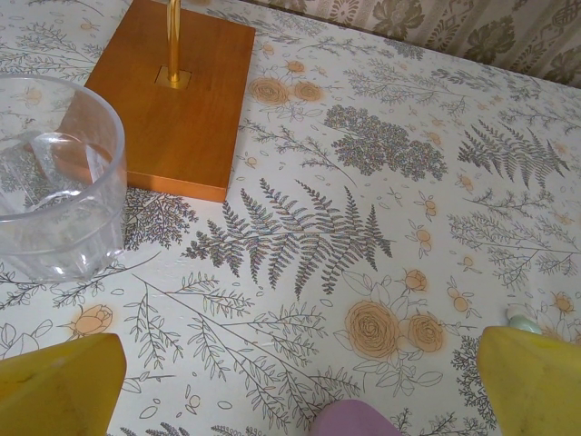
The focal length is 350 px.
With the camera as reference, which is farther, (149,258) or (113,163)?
(149,258)

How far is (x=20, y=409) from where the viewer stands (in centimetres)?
6.1

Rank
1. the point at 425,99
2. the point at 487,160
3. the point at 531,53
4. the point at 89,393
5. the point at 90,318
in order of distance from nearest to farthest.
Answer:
the point at 89,393
the point at 90,318
the point at 487,160
the point at 425,99
the point at 531,53

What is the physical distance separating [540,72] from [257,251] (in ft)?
1.77

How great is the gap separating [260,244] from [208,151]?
8.1cm

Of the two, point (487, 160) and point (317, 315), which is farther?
point (487, 160)

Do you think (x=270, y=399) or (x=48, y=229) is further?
(x=270, y=399)

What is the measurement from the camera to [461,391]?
0.771 ft

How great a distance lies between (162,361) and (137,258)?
67 mm

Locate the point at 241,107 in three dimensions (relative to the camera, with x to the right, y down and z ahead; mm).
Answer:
(-45, -94, 300)

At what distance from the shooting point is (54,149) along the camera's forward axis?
19.7cm

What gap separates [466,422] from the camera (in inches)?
8.85

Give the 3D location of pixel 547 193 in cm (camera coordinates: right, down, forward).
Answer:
(27.1, -2.6, 37.4)

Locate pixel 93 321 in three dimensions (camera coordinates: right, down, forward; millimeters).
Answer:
(-116, 59, 202)

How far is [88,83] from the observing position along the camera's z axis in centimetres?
27.1

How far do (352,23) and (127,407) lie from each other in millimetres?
482

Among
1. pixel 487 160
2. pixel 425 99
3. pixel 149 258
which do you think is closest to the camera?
pixel 149 258

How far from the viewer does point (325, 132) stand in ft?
1.10

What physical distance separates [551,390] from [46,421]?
99 mm

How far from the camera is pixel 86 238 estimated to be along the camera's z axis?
0.17 metres

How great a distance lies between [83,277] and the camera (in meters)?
0.20

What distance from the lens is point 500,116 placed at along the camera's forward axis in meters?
0.43

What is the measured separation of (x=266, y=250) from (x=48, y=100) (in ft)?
0.50
